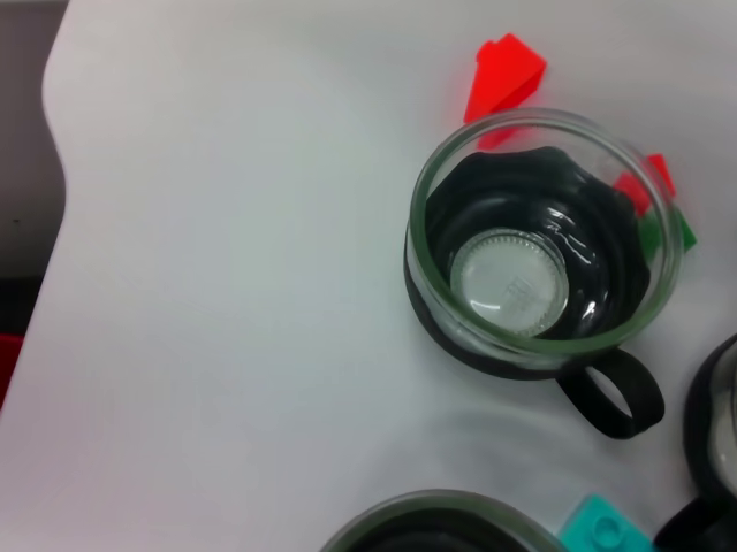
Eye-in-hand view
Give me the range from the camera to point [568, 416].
22.4 centimetres

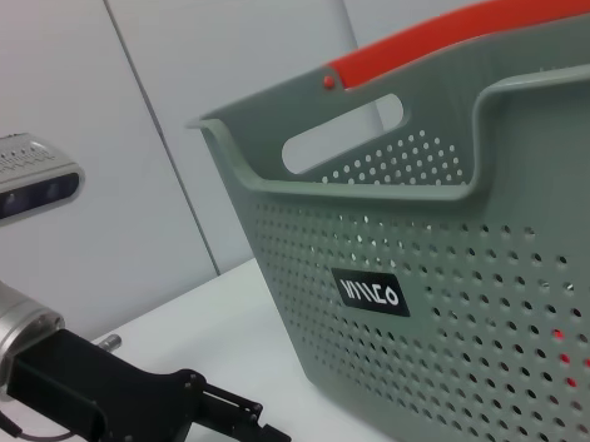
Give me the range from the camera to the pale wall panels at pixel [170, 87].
79.3 centimetres

